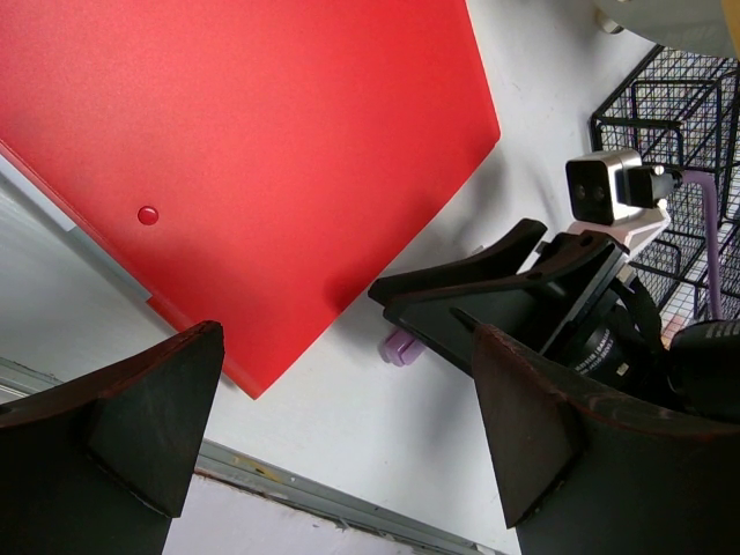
Looking through the camera, pixel [317, 226] is about 24.4 centimeters away.
Of the two, pixel [516, 371] and pixel [391, 238], the farther is pixel [391, 238].
Measured point to point, pixel [317, 226] and pixel [208, 309] are 7.1 centimeters apart.
Pixel [256, 101] is at a depth of 20.4 centimeters.
The distance from pixel [362, 282] to pixel [256, 101] is 11.9 centimeters.
Along the camera's viewing axis, pixel [133, 165] is 18.0 centimeters out.
For pixel [362, 282] versus pixel [208, 309], closer to the camera is pixel [208, 309].
Pixel [516, 371] lies at a distance from pixel [133, 165] of about 16.2 centimeters.
